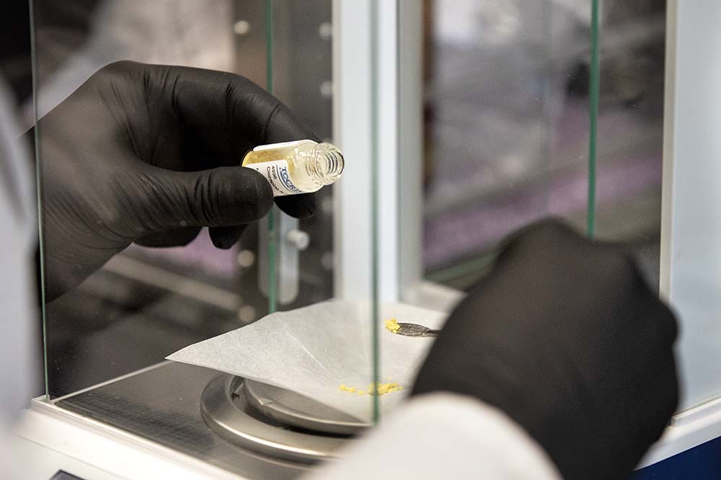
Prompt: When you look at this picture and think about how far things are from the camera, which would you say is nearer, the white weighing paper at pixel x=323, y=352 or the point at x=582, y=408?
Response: point at x=582, y=408

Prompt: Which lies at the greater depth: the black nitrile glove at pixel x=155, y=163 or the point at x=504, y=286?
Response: black nitrile glove at pixel x=155, y=163

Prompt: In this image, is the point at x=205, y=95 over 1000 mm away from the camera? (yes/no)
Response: No

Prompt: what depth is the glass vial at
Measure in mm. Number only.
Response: 441

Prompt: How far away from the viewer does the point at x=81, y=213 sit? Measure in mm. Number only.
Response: 472

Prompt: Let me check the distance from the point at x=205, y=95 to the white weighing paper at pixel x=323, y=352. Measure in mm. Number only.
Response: 126

